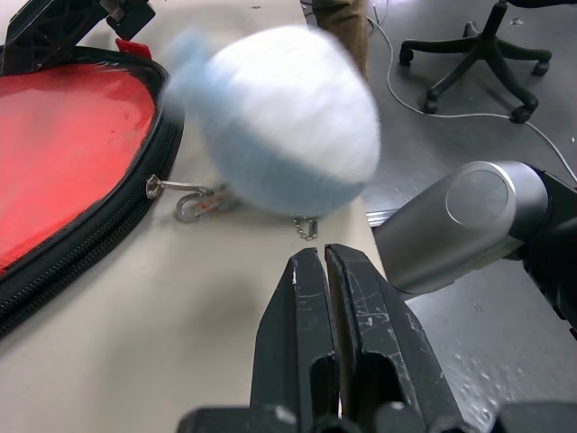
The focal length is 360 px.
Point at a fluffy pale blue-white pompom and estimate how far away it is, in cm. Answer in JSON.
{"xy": [281, 101], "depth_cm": 11.2}
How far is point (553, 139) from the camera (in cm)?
111.0
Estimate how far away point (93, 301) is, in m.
0.135
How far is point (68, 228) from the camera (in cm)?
14.2
